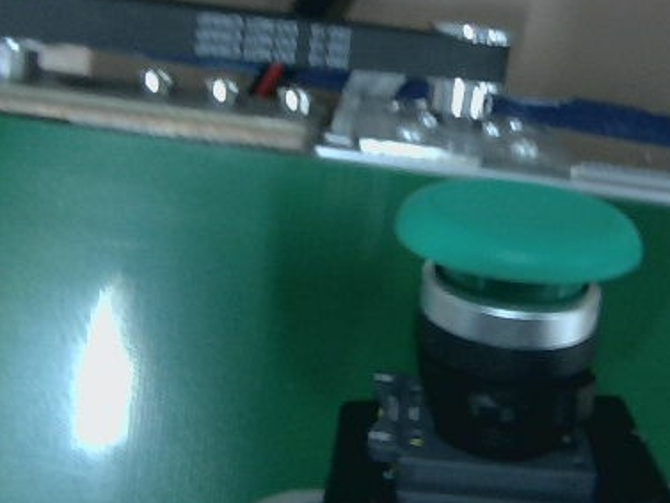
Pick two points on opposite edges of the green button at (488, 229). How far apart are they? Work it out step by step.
Actual size ~ 4.2 cm
Opposite edges: (396, 221), (640, 243)
Size in pixels = sqrt((640 - 396)**2 + (243 - 221)**2) = 245 px
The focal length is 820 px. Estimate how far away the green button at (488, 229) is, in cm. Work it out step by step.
Distance from the camera = focal length * actual size / size in pixels = 820 * 4.2 / 245 = 14.1 cm
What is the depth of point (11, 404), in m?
0.176
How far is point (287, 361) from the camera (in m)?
0.176
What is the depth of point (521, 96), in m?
0.238
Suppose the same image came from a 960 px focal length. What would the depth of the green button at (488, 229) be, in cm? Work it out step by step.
Distance from the camera = focal length * actual size / size in pixels = 960 * 4.2 / 245 = 16.5 cm
